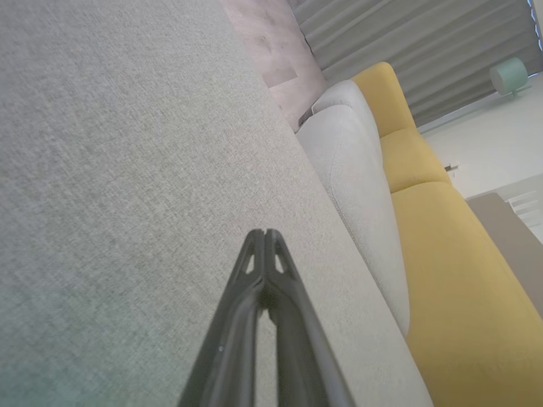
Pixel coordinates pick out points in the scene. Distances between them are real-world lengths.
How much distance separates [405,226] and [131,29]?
1.37m

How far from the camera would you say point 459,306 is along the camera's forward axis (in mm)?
835

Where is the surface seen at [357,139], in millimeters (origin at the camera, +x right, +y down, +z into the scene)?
(319, -240, 1056)

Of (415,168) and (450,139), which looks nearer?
(415,168)

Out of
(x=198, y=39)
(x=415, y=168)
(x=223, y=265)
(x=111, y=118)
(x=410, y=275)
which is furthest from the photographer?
(x=415, y=168)

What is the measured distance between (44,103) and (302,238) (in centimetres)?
20.9

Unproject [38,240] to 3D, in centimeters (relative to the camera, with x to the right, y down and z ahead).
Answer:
(-8.6, 1.4, 9.6)

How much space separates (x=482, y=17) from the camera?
2.79 meters

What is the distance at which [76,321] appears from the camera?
0.10m

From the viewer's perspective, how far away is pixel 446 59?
9.948 feet

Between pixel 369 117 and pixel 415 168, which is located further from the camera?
pixel 369 117

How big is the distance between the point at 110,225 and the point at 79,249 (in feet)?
0.05

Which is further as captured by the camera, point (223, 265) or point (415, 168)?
point (415, 168)

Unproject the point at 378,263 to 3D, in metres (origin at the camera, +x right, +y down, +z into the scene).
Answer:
(0.263, 0.149, 0.684)

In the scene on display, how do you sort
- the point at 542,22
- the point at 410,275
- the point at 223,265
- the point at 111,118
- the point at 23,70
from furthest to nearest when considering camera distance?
the point at 542,22 → the point at 410,275 → the point at 223,265 → the point at 111,118 → the point at 23,70

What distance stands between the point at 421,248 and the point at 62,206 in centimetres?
125.7

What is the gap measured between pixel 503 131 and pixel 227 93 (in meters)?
2.82

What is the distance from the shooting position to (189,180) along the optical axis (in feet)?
0.55

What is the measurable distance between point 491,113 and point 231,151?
338.7 cm

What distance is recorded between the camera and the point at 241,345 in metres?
0.06

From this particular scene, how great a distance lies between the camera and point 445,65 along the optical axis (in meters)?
3.06

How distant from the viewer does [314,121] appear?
127.5 cm

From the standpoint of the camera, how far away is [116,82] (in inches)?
5.86
